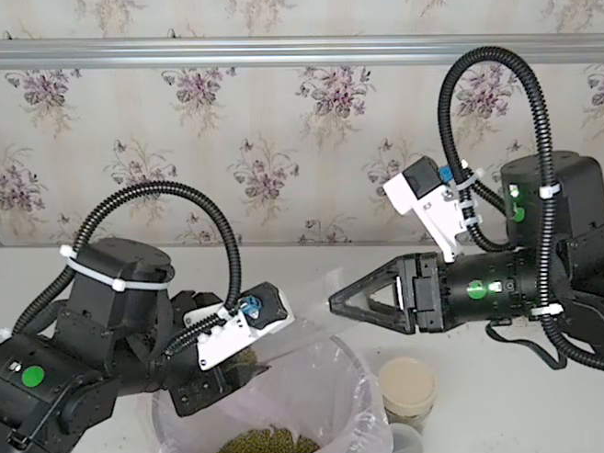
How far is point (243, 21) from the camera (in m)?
0.970
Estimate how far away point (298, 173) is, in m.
1.170
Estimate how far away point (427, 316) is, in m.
0.538
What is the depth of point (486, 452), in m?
0.973
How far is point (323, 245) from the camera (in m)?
1.275
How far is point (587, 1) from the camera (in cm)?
95.4
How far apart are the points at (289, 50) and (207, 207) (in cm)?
53.9
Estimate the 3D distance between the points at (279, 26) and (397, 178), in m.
0.510
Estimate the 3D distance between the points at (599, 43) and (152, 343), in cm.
82.4
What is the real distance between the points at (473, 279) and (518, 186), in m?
0.084
